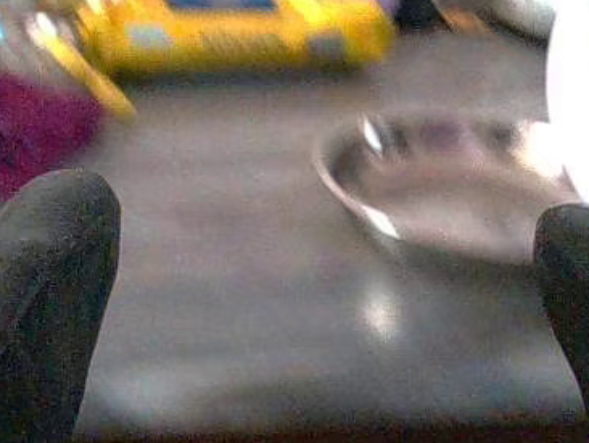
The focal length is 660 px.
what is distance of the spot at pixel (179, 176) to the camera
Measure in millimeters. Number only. 372
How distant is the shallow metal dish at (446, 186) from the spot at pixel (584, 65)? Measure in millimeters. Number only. 183
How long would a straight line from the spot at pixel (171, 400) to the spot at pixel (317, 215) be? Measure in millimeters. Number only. 130
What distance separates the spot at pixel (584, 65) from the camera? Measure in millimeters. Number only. 169
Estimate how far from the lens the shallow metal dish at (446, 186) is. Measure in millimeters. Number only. 351
